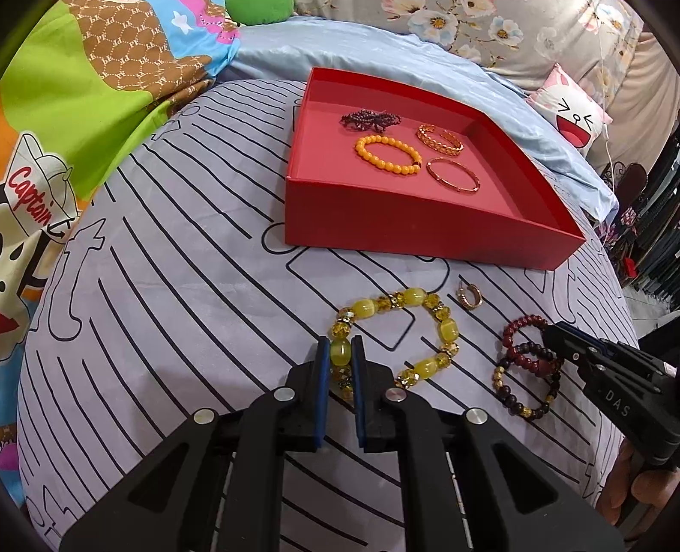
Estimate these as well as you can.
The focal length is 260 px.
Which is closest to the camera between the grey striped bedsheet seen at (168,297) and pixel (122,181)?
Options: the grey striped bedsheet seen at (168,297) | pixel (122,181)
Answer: the grey striped bedsheet seen at (168,297)
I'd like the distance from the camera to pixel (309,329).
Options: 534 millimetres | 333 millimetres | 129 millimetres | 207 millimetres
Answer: 129 millimetres
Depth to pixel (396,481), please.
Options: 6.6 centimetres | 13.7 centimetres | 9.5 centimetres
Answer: 9.5 centimetres
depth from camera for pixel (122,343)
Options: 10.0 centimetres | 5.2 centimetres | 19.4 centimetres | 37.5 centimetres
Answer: 10.0 centimetres
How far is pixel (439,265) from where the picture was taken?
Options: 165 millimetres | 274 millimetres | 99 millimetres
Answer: 165 millimetres
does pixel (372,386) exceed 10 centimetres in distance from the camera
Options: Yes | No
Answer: No
